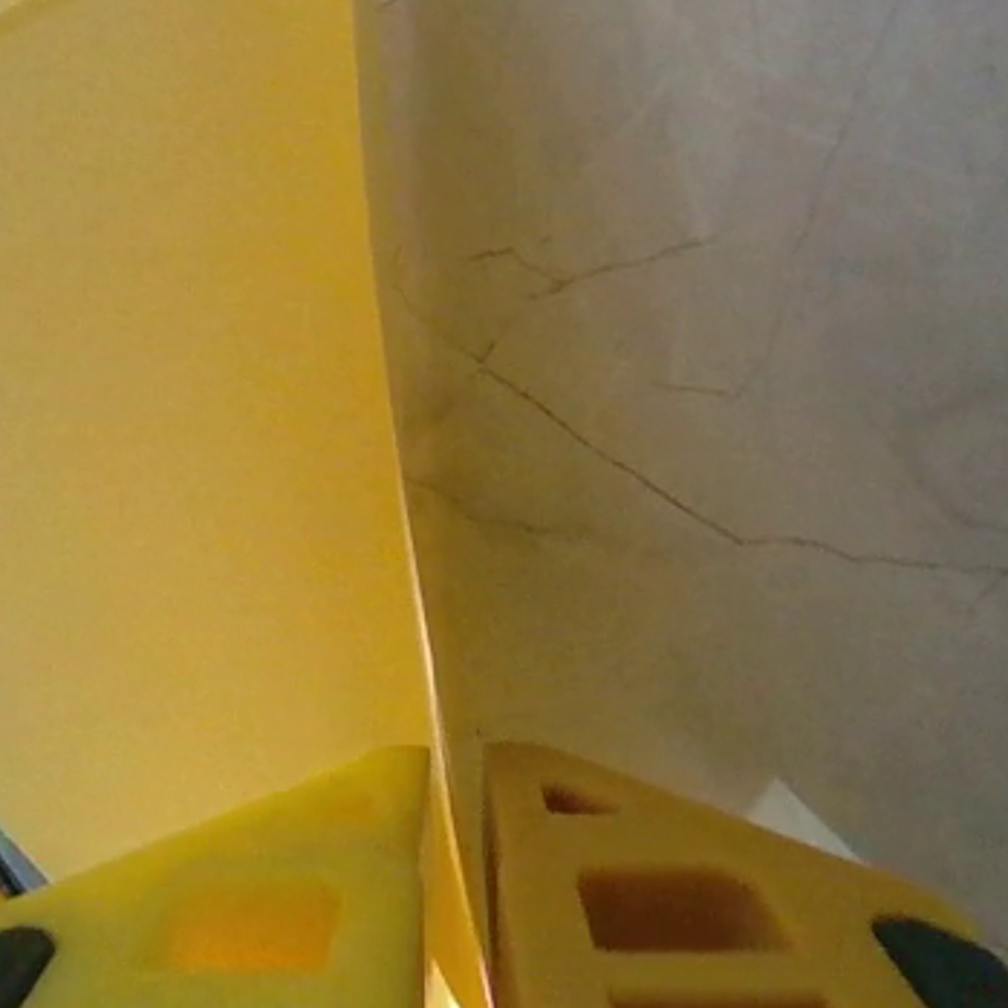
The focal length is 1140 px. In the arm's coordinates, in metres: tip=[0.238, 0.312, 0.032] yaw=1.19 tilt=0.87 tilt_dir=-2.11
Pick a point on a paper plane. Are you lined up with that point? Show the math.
Paper plane: pixel (18, 434)
Where the gripper would land if lowered vertically: (627, 705)
Gap right in the image ≈ -0.048 m
Gap up in the image ≈ 0.023 m
Image right, in the arm's axes = (cos(yaw), sin(yaw)) = (cos(1.19), sin(1.19)) = (0.372, 0.928)
Image up, in the arm's axes = (-sin(yaw), cos(yaw)) = (-0.928, 0.372)
Move = gap right * image right + gap up * image up = -0.048 * (0.372, 0.928) + 0.023 * (-0.928, 0.372) = (-0.039, -0.036) m
New position = tip + move = (0.238, 0.312) + (-0.039, -0.036) = (0.199, 0.276) m
Length of the move = sqrt((-0.039)^2 + (-0.036)^2) = 0.053 m
Lined up (within 0.02 m)? 0.053 >= 0.02, so no
